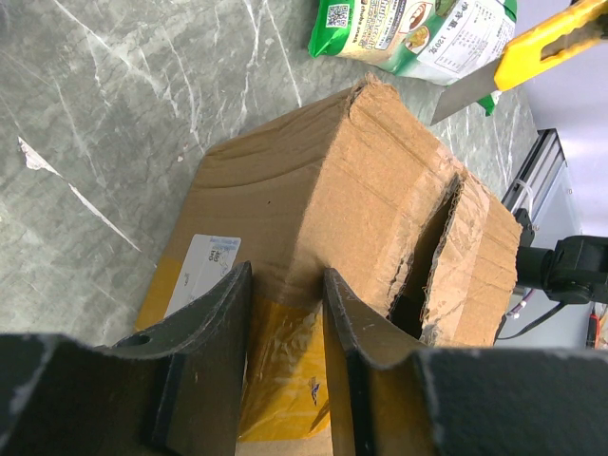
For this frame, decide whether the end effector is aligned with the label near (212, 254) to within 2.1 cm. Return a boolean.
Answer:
False
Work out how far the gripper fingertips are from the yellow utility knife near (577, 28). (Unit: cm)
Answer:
Approx. 14.9 cm.
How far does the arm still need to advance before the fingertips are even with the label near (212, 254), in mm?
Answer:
Approx. 30 mm.
